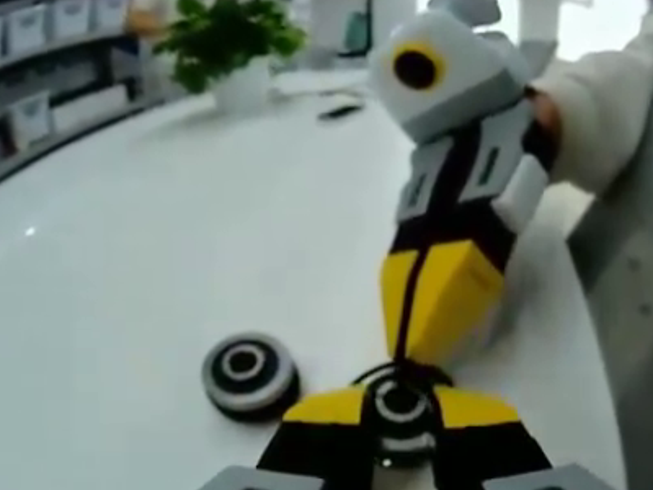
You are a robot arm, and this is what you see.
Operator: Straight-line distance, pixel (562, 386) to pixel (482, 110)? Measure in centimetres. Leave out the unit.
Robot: 14.6
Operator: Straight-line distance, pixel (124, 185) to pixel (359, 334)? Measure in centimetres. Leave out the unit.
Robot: 40.0
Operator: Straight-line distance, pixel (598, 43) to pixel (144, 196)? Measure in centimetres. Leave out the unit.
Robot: 549.5
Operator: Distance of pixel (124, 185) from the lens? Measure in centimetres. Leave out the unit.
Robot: 41.5
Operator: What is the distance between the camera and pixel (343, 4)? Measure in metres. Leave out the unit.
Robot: 4.081
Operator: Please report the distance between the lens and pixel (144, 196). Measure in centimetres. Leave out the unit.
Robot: 36.9
